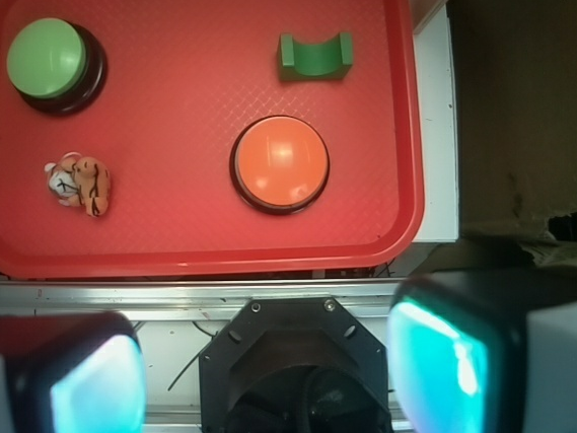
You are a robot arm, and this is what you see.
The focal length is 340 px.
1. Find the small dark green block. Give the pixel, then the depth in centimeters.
column 316, row 54, 30.9 cm
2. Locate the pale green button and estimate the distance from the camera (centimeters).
column 49, row 59, 26.4 cm
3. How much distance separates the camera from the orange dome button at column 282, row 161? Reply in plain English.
The orange dome button at column 282, row 161 sits 29.8 cm from the camera.
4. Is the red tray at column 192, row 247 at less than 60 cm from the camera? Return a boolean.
true
